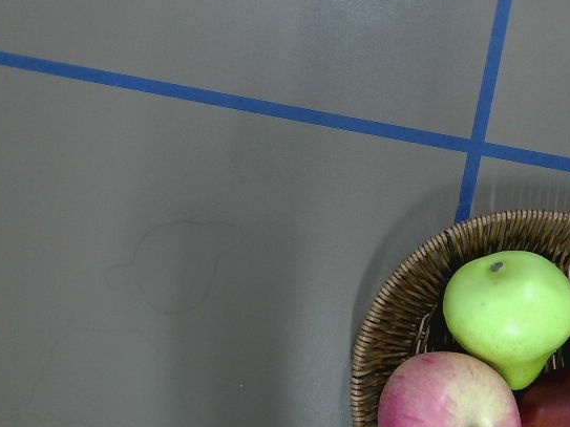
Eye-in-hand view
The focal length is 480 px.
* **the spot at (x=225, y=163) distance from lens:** 36 cm
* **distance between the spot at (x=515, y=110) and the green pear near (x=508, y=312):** 15 cm
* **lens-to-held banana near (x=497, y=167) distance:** held banana not visible
